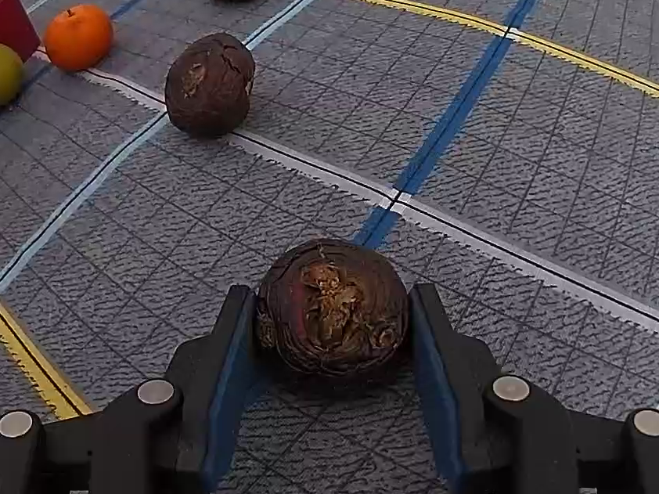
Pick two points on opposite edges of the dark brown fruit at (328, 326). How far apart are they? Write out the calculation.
True size ~ 3.3 cm
Edges: (317, 377), (348, 242)
Size in pixels = sqrt((348 - 317)**2 + (377 - 242)**2) = 139 px
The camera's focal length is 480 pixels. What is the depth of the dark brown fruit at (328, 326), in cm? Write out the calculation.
Distance = focal length * true size / size in pixels = 480 * 3.3 / 139 = 11.4 cm
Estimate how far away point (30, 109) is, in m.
0.210
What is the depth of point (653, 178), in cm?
14.7
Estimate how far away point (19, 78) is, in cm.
20.8
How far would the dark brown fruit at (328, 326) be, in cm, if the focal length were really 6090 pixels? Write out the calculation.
Distance = focal length * true size / size in pixels = 6090 * 3.3 / 139 = 144.6 cm
